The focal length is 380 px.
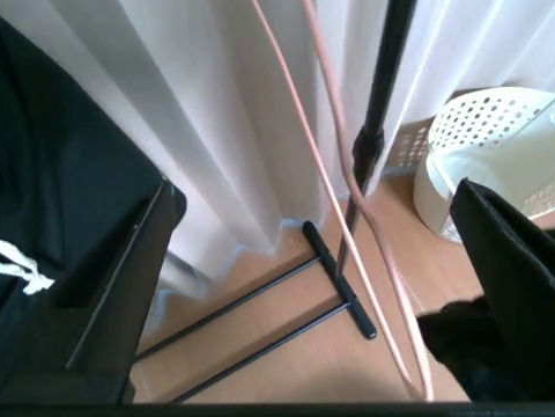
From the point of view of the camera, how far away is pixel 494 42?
83.5 cm

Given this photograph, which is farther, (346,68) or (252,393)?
(252,393)

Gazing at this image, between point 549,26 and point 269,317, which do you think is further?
point 269,317

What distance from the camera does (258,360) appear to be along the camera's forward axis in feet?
3.65

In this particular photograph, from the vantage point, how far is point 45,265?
13.83 inches

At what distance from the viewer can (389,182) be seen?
4.220 ft

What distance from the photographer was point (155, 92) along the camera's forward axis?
1.487ft

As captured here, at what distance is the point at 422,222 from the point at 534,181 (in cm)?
33.6

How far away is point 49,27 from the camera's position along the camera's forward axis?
14.19 inches

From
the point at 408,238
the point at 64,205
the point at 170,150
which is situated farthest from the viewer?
the point at 408,238

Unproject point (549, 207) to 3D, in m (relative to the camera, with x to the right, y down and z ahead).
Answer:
(0.666, -0.002, 0.904)

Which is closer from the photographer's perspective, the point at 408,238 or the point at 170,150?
the point at 170,150

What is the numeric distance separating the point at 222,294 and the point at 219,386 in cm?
26.3

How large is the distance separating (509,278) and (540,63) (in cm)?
114.1

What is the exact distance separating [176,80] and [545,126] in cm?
103.4

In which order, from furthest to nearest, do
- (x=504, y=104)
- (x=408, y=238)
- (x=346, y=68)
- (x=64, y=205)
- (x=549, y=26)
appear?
(x=408, y=238) > (x=504, y=104) > (x=549, y=26) > (x=346, y=68) > (x=64, y=205)

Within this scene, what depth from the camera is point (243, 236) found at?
3.585 feet

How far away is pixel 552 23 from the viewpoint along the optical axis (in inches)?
32.91

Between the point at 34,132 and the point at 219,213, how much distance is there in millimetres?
620

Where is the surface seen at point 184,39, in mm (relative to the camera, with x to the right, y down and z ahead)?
(-103, -187, 423)

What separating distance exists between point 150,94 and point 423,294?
98.0 cm

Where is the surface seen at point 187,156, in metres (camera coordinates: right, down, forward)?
(-0.144, -0.084, 0.618)

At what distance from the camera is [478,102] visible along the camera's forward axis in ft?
3.44
